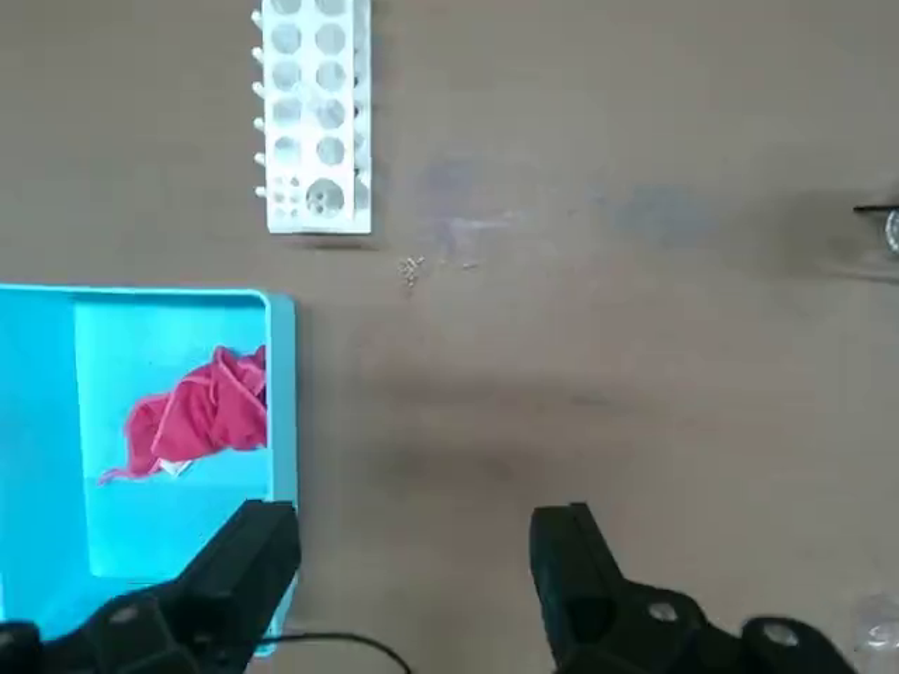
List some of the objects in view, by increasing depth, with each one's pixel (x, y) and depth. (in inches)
- white perforated rack: [313, 56]; 16.5 in
- pink cloth: [219, 405]; 20.2 in
- blue plastic bin: [76, 360]; 21.4 in

